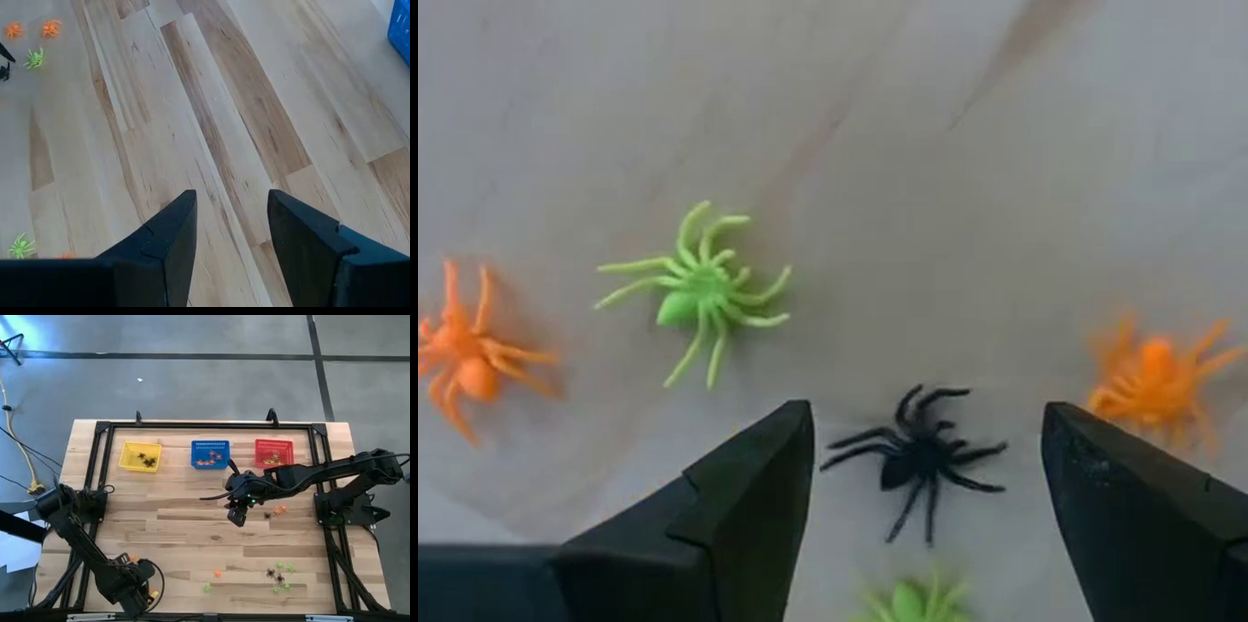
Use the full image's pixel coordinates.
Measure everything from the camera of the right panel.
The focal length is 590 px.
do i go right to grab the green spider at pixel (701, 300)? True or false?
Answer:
False.
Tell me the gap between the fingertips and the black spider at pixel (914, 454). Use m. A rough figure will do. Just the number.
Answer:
0.01
